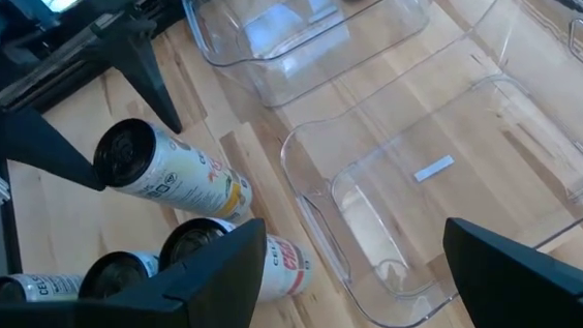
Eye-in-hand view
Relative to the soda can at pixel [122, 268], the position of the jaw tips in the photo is higher.
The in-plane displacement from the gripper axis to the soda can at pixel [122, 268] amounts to 5.7 inches to the left and 3.1 inches down.
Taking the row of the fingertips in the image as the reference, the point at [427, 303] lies below it.
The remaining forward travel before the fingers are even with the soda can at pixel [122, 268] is 3.4 inches.
